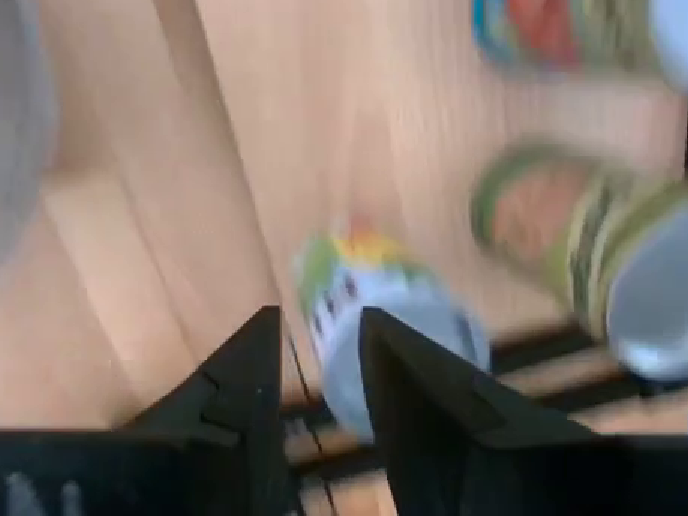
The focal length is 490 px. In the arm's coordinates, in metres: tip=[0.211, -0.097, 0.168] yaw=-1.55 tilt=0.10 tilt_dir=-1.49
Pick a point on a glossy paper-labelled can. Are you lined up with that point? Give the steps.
Glossy paper-labelled can: at (567, 209)
Going straight down, the gripper lands at: (274, 187)
Error right in the picture ≈ 0.106 m
Error up in the picture ≈ 0.005 m (measured in the arm's xy plane; from this camera angle, the point appears below the landing spot)
Picture right, in the arm's axes = (cos(yaw), sin(yaw)) = (cos(-1.55), sin(-1.55)) = (0.021, -1.000)
Picture up, in the arm's axes = (-sin(yaw), cos(yaw)) = (1.000, 0.021)
Move = error right × picture right + error up × picture up = 0.106 × (0.021, -1.000) + 0.005 × (1.000, 0.021) = (0.007, -0.106) m
Target = tip + move = (0.211, -0.097) + (0.007, -0.106) = (0.218, -0.203) m
Length of the move = √(0.007² + (-0.106)²) = 0.106 m
Lined up (within 0.02 m)? 0.106 ≥ 0.02, so no
